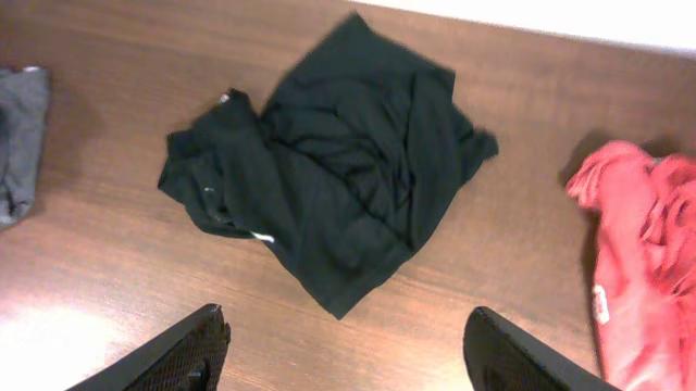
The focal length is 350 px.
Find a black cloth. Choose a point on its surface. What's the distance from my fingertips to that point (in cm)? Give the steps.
Where the fingertips would meet: pixel (344, 323), depth ~ 9.5 cm
Black cloth: pixel (332, 174), depth ~ 47.9 cm
Ahead = object depth - fingertip depth = 47.9 - 9.5 = 38.4 cm
Right of the fingertips ~ -1.7 cm
Down from the fingertips ~ -6.2 cm
Distance = sqrt(ahead**2 + right**2 + down**2) = sqrt(38.4**2 + (-1.7)**2 + (-6.2)**2) = 38.9 cm
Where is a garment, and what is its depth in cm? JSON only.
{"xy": [23, 85], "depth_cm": 56.3}
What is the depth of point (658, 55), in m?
0.51
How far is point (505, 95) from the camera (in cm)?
51.2
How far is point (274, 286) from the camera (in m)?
0.47
